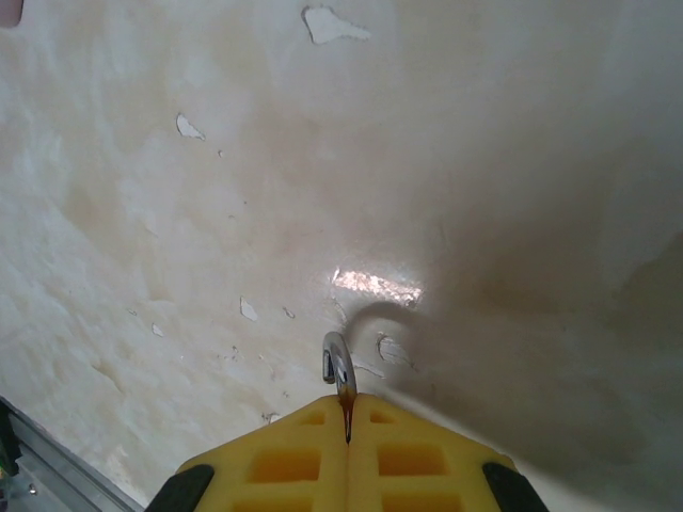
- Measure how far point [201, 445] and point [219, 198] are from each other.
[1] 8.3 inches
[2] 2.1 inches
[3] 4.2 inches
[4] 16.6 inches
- 3
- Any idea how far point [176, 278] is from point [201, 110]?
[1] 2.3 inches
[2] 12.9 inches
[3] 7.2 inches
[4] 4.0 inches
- 1
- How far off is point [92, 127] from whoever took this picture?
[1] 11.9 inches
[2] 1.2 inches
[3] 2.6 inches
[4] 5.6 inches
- 4
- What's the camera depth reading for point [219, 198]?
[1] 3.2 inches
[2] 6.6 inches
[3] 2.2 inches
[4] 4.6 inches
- 4
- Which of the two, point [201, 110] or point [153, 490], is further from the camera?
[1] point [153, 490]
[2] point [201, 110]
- 1
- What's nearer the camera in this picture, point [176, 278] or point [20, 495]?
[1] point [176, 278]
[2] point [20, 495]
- 1
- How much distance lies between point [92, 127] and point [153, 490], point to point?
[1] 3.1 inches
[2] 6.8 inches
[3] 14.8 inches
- 2
